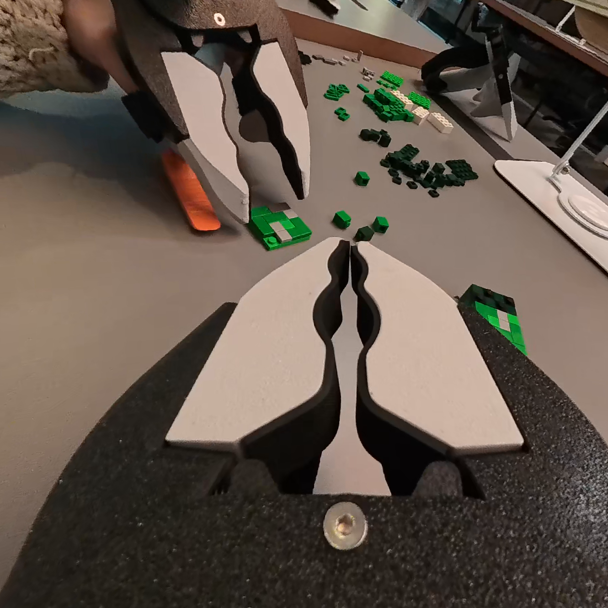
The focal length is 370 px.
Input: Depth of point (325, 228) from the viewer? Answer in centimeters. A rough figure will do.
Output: roughly 26cm
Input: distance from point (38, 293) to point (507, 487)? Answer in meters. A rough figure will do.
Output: roughly 0.19m
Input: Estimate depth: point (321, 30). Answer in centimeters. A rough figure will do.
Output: roughly 50cm
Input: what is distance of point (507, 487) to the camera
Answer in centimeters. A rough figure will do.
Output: roughly 6cm
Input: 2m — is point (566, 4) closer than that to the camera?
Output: no
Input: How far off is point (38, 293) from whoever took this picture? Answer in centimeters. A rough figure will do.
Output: roughly 18cm
